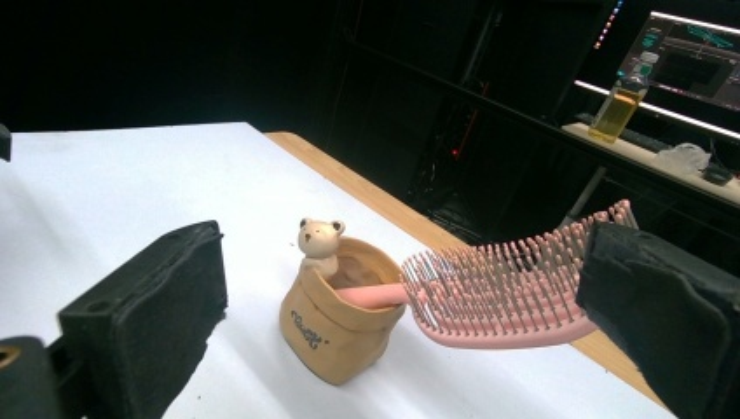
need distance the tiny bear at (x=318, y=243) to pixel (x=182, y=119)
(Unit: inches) Around 47.3 inches
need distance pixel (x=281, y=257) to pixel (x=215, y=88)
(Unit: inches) Around 43.0 inches
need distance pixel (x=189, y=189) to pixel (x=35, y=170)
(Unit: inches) Around 5.5 inches
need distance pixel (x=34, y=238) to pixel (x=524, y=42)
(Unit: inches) Around 74.4 inches
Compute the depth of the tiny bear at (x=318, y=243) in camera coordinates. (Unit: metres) Around 0.242 metres
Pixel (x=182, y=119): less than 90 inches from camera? Yes
